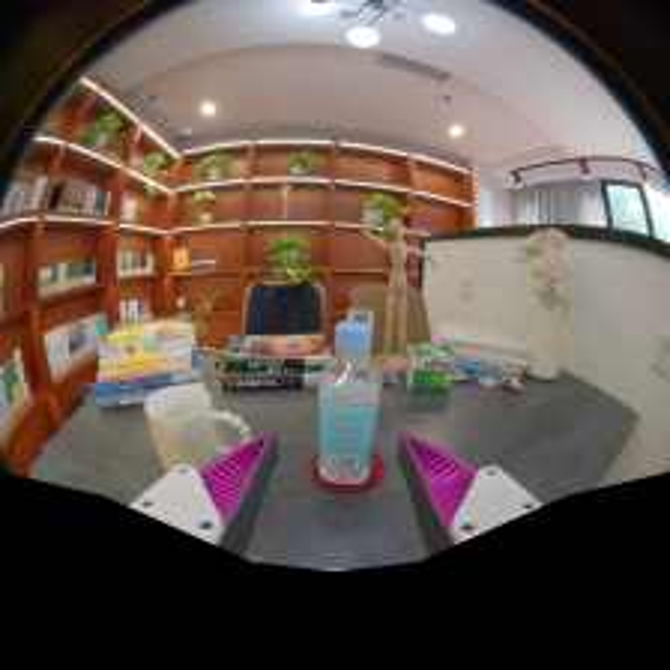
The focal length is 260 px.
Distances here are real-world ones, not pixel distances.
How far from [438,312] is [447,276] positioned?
0.199 m

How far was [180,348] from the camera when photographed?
1.416 ft

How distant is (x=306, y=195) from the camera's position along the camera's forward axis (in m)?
2.279

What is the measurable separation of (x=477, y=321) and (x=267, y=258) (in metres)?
1.998

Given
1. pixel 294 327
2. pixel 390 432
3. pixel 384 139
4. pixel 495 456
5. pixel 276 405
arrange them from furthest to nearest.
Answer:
pixel 384 139 > pixel 294 327 > pixel 276 405 > pixel 390 432 > pixel 495 456

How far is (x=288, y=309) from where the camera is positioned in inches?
42.54

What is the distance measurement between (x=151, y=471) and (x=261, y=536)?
16.2cm

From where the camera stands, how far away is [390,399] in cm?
44.3

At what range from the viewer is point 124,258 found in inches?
59.29

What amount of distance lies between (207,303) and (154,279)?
2.382 ft

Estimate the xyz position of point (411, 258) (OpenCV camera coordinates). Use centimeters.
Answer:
(73.7, -74.1, 244.6)

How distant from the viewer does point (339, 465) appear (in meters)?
0.219

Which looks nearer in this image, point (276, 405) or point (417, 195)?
point (276, 405)

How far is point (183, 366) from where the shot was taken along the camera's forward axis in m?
0.416

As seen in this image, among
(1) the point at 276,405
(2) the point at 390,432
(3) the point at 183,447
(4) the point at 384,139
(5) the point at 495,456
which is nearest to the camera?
(3) the point at 183,447

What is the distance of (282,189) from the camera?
2.149 metres

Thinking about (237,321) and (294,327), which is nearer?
(294,327)

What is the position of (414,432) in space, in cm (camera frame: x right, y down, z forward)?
(11.1, 14.2, 34.6)

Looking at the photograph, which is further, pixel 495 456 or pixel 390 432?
pixel 390 432

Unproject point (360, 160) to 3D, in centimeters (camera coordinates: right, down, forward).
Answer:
(24.4, -179.1, 225.7)

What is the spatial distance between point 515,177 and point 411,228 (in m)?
1.514

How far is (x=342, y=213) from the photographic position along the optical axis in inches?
93.56

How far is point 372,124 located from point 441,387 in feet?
8.138
